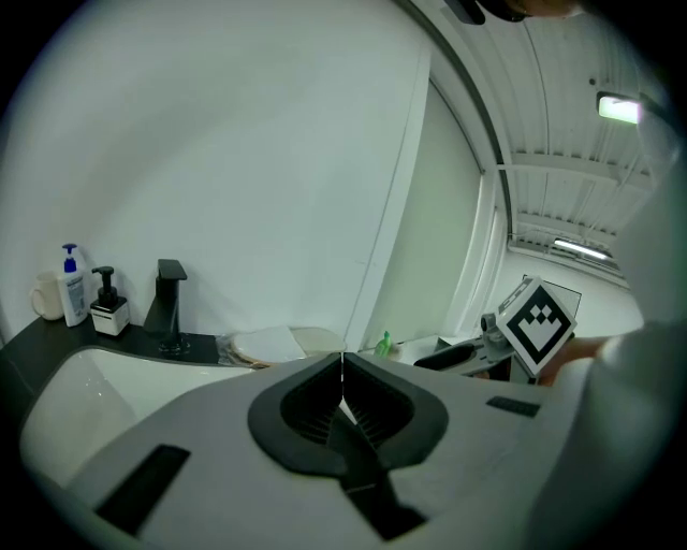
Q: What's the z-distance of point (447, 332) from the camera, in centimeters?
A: 163.3 cm.
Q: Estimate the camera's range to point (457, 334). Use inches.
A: Roughly 66.5 in from the viewpoint.
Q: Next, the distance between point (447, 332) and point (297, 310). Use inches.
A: Around 73.7 in, point to point.
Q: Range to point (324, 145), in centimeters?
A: About 35.5 cm from the camera.
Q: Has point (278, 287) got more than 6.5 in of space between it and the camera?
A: Yes
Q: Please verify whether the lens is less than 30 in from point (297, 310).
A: Yes
